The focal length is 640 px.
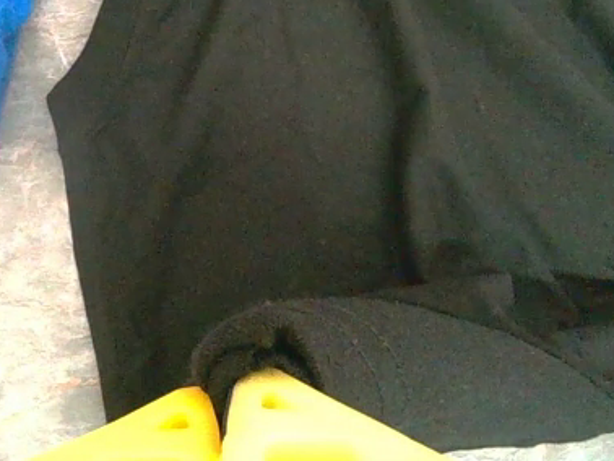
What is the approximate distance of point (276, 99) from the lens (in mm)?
335

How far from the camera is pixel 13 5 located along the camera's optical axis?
28.0 centimetres

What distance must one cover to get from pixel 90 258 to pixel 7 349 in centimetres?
5.5

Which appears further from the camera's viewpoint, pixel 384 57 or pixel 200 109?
pixel 384 57

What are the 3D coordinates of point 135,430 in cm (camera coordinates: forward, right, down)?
(7.7, -2.1, 2.4)

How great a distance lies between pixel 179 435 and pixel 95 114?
259 mm

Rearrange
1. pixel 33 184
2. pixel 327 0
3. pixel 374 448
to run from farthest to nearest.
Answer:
pixel 327 0 > pixel 33 184 > pixel 374 448

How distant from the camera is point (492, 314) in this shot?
13.02 inches

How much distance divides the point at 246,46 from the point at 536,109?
16.9 centimetres

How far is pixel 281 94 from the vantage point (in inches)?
13.21

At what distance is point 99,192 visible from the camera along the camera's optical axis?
30.1 centimetres

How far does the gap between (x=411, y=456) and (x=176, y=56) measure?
0.938ft

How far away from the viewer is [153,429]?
0.08 m

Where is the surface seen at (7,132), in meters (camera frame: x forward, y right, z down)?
(0.293, -0.146, -0.047)

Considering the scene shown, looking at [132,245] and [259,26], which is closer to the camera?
[132,245]

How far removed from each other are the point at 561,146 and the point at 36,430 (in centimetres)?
31.1

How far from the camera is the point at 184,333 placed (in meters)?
0.30

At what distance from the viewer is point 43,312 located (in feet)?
0.94

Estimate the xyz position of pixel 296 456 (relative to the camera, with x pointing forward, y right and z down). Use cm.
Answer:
(7.4, -0.1, 2.5)

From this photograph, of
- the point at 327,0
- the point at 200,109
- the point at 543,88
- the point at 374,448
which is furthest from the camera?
the point at 543,88

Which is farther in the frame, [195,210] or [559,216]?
[559,216]

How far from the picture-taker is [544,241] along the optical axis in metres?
0.36
